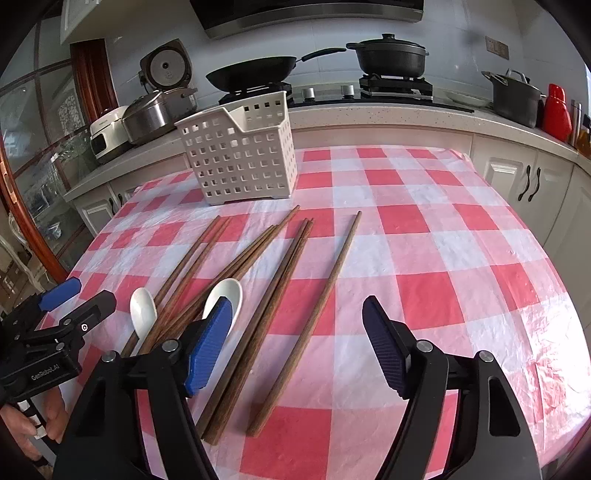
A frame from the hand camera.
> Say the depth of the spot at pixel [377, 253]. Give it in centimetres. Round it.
22 cm.
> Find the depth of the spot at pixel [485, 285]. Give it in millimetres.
162 mm.
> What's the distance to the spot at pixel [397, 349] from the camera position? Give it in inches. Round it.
3 in.
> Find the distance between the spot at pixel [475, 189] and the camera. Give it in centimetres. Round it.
28 cm.
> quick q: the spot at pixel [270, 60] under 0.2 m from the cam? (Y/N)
N.
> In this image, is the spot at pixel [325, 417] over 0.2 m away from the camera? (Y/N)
N.
